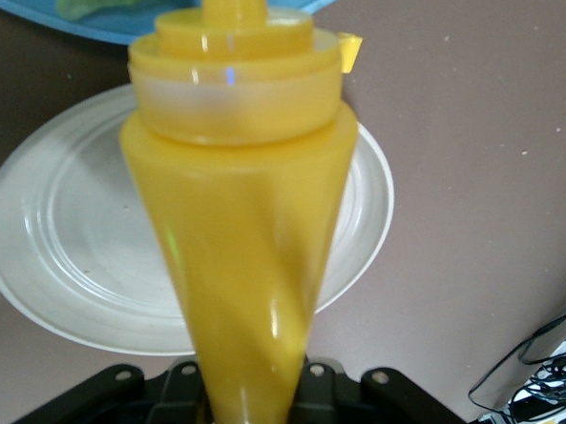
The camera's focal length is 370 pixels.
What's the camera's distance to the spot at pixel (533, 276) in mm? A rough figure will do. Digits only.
390
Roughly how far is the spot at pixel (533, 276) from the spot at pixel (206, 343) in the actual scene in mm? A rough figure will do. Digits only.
409
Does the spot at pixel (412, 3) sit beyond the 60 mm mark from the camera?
Yes
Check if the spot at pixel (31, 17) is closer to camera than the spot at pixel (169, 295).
Yes
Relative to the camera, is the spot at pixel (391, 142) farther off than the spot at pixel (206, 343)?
Yes
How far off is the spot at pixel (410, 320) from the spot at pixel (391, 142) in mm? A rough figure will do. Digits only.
239
